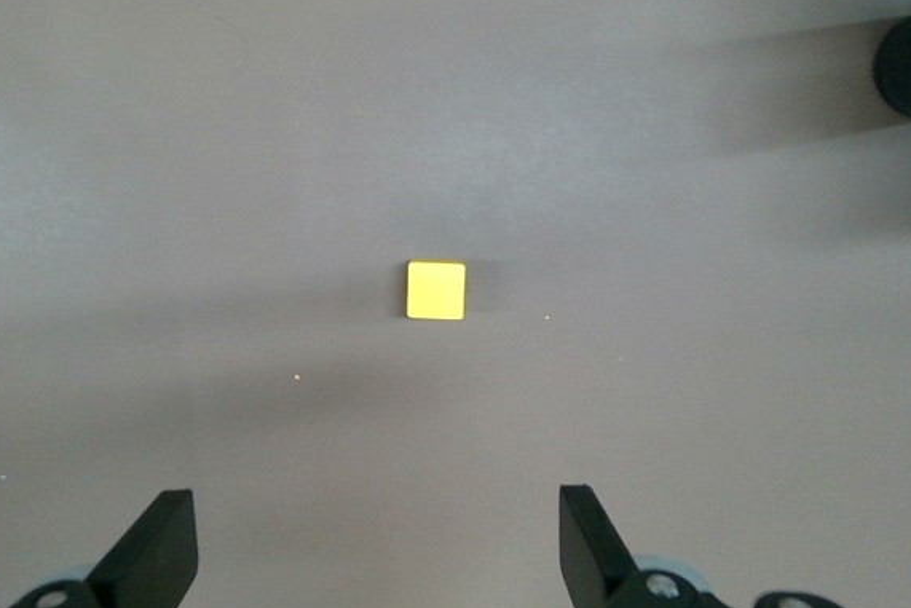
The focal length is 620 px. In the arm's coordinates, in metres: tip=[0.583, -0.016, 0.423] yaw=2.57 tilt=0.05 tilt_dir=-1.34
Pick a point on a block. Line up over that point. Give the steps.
Block: pixel (436, 291)
Where the gripper would land: (417, 306)
Gap right in the image ≈ 0.017 m
Gap up in the image ≈ 0.013 m
Image right, in the arm's axes = (cos(yaw), sin(yaw)) = (cos(2.57), sin(2.57)) = (-0.841, 0.541)
Image up, in the arm's axes = (-sin(yaw), cos(yaw)) = (-0.541, -0.841)
Move = gap right × image right + gap up × image up = 0.017 × (-0.841, 0.541) + 0.013 × (-0.541, -0.841) = (-0.021, -0.002) m
Goal = tip + move = (0.583, -0.016) + (-0.021, -0.002) = (0.562, -0.018) m
Distance to move = √((-0.021)² + (-0.002)²) = 0.021 m
Lined up to begin with (within 0.02 m)? 0.021 ≥ 0.02, so no
